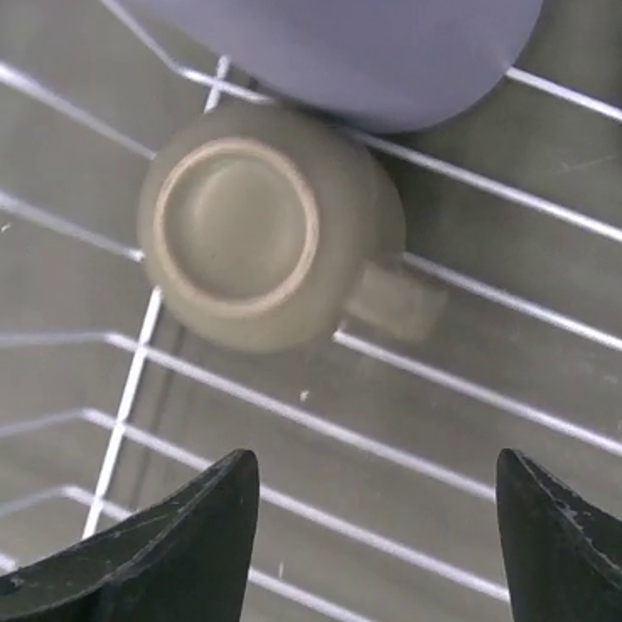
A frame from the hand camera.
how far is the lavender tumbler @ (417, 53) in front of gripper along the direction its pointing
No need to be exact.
4 centimetres
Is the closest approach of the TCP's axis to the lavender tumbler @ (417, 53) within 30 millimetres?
No
